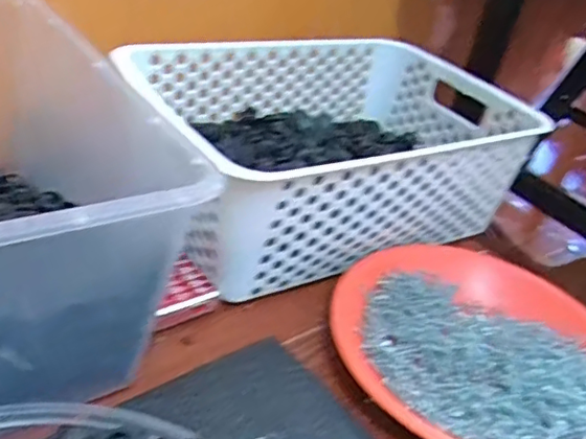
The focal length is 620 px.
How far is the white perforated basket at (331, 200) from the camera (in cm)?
50.9
